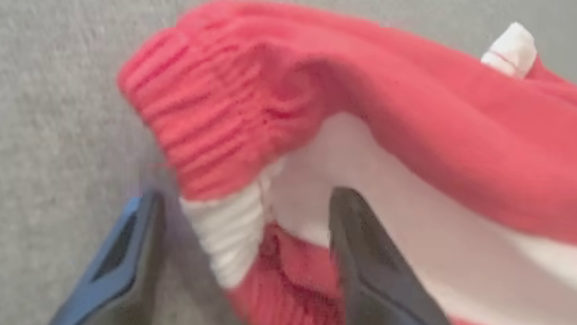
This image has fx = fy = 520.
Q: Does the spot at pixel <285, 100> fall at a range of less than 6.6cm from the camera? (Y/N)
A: N
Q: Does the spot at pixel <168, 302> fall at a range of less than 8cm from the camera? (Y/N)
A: N
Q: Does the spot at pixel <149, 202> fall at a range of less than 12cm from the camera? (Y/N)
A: Y
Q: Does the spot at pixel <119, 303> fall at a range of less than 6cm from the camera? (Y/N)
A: N
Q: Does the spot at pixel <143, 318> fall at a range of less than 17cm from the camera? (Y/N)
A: Y
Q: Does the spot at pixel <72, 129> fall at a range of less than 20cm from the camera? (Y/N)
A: Y
